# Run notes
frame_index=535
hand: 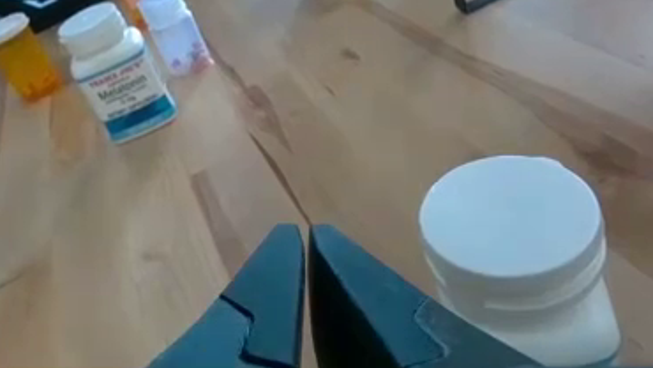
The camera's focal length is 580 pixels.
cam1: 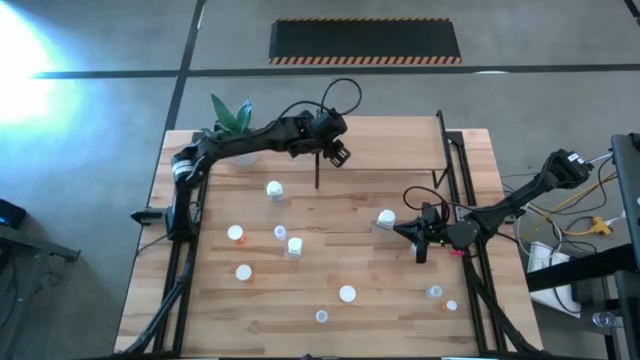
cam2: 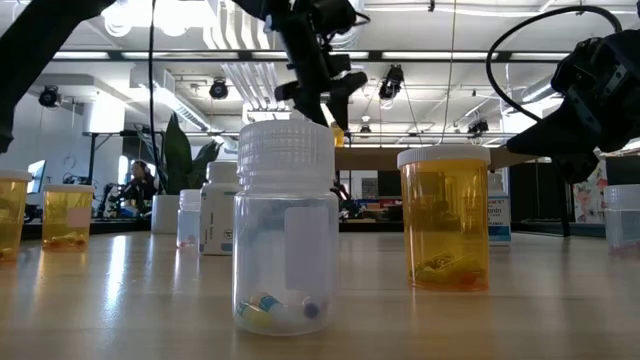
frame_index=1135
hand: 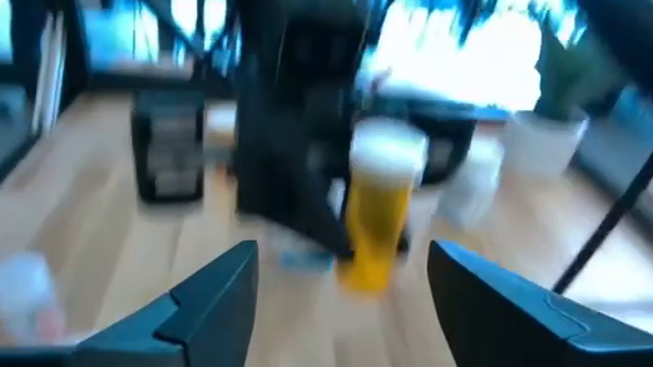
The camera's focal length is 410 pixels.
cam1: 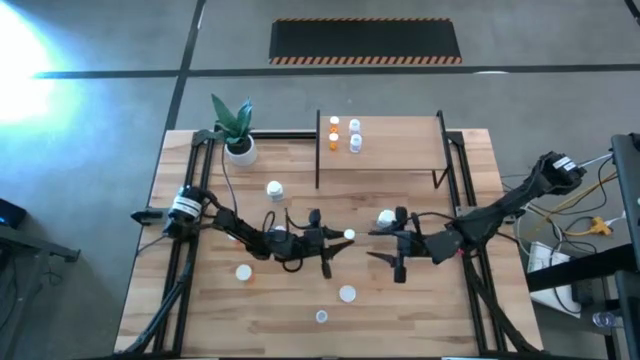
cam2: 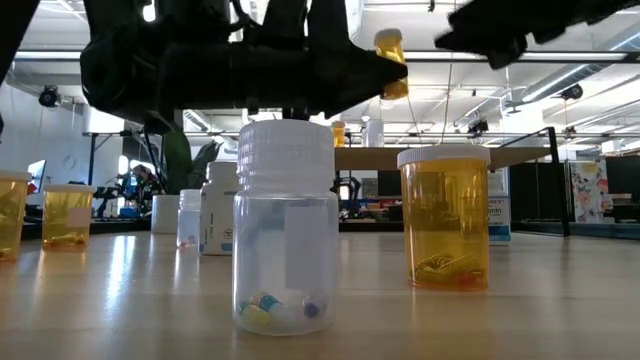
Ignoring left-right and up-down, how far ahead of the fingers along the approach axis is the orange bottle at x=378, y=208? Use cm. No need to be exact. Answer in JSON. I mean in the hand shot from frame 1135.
{"estimate_cm": 3}
